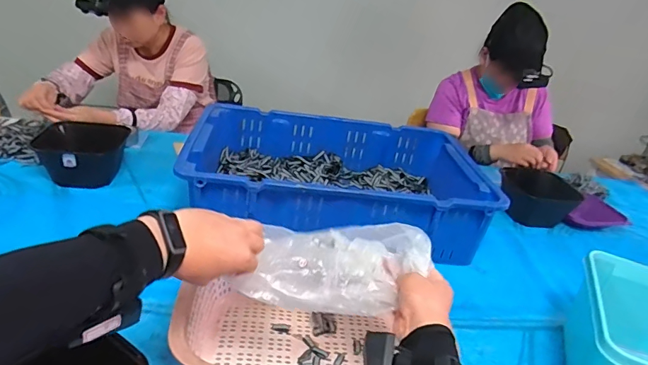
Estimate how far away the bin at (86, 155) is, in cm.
104.1
